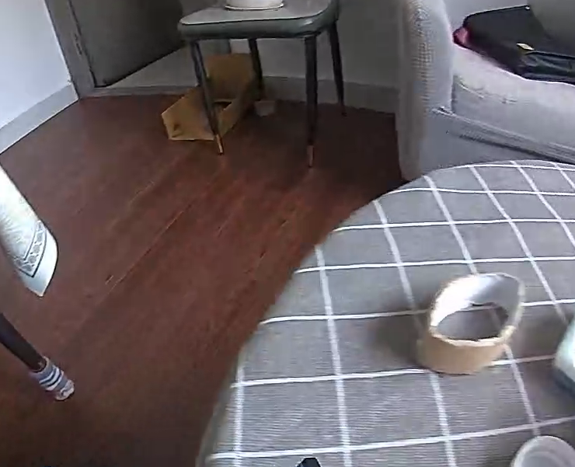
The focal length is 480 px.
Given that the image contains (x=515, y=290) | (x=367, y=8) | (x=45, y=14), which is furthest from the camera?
(x=45, y=14)

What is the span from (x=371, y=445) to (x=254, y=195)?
1.14 meters

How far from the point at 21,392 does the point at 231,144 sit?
100.8 centimetres

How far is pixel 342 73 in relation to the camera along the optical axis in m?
1.57

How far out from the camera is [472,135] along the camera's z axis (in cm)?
95.7

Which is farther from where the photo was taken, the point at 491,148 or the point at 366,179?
the point at 366,179

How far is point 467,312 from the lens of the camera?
21.3 cm

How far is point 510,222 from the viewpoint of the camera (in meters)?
0.27

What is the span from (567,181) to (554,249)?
9.4 centimetres

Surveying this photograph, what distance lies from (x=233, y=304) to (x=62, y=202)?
740mm

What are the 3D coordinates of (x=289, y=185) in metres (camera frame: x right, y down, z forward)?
(0.008, -0.131, 1.303)

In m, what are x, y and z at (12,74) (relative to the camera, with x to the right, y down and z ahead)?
(-1.145, -0.775, 1.798)

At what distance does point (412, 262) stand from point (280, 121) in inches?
57.79

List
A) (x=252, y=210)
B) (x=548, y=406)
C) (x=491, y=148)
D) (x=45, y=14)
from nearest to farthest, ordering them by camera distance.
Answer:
(x=548, y=406)
(x=491, y=148)
(x=252, y=210)
(x=45, y=14)

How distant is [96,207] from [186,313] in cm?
55.4

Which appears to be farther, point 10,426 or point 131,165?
point 131,165

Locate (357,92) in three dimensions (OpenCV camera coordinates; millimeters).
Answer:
(267, -508, 1661)

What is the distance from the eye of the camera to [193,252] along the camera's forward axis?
43.12 inches

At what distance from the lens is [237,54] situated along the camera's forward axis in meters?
1.70

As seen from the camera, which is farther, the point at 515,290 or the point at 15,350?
the point at 15,350

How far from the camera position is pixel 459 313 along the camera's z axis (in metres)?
0.21

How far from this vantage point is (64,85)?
2089 millimetres

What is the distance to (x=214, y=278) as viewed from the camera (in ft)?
3.34
